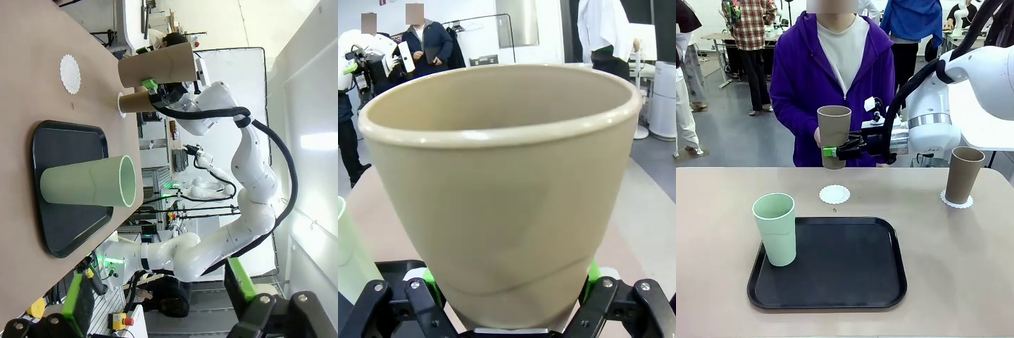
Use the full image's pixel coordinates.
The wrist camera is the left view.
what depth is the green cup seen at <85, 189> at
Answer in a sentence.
Relative to the camera, the green cup seen at <85, 189> sits at a depth of 391 mm.
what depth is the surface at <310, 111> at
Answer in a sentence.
Relative to the camera, the surface at <310, 111> sits at a depth of 2984 mm.
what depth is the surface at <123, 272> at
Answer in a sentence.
Relative to the camera, the surface at <123, 272> sits at a depth of 952 mm.
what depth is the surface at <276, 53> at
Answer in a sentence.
Relative to the camera, the surface at <276, 53> sits at a depth of 3594 mm.
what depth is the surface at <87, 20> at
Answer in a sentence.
Relative to the camera, the surface at <87, 20> sits at a depth of 2508 mm.
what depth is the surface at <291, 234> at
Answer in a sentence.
Relative to the camera, the surface at <291, 234> sits at a depth of 3665 mm.
